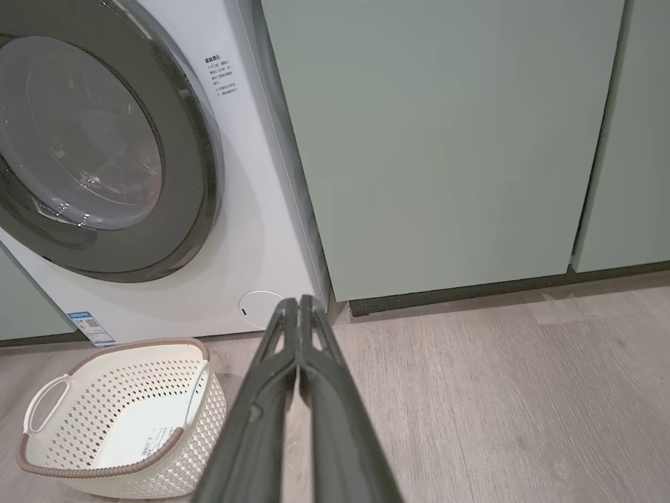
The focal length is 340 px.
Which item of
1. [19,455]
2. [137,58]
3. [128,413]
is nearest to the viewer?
[137,58]

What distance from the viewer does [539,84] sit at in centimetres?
46.6

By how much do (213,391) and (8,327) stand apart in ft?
2.329

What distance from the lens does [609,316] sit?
0.671m

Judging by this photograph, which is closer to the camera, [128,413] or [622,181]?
[622,181]

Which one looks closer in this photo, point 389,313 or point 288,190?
point 288,190

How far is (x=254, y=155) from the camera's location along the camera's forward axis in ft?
1.648

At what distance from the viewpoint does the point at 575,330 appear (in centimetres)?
65.7

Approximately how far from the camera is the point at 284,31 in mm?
415

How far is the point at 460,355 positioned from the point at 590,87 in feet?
1.489

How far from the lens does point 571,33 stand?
432 mm

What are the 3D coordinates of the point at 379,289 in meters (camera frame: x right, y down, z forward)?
(0.084, 0.074, 0.673)

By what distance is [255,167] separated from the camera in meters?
0.513

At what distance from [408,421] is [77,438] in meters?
0.582

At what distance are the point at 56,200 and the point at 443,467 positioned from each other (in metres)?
0.787

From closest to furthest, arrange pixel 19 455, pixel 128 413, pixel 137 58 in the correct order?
pixel 137 58 → pixel 19 455 → pixel 128 413

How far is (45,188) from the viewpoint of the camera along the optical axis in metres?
0.560

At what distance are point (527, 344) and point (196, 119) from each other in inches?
26.18

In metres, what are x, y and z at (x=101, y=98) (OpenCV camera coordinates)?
(-0.349, -0.231, 0.468)

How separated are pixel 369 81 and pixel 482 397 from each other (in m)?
0.512

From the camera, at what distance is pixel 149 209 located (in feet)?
1.806

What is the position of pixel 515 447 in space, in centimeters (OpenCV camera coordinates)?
(25.5, 27.9, 50.8)

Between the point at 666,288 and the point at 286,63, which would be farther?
the point at 666,288
